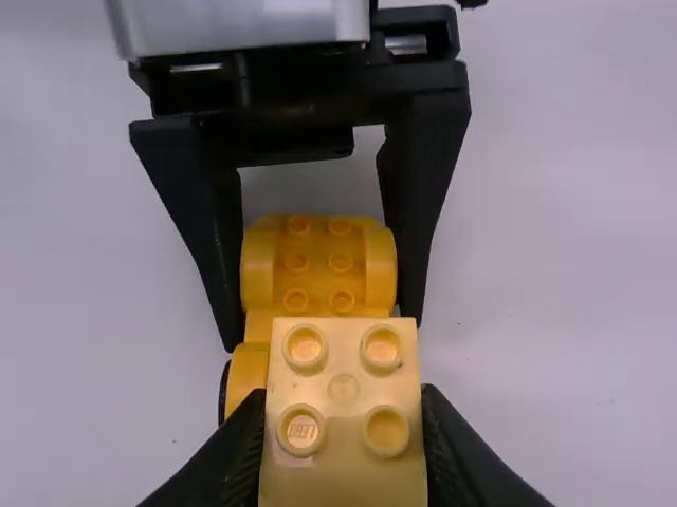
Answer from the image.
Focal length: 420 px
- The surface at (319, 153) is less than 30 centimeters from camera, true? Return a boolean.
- True
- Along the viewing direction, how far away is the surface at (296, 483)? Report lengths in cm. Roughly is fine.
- 8 centimeters
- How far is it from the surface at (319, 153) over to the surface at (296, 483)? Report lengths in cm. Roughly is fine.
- 12 centimeters
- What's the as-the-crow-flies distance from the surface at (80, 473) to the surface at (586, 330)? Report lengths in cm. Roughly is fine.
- 20 centimeters
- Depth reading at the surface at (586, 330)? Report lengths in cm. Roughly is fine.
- 18 centimeters
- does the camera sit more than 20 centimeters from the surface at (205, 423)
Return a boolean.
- False
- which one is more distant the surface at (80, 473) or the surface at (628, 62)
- The surface at (628, 62)
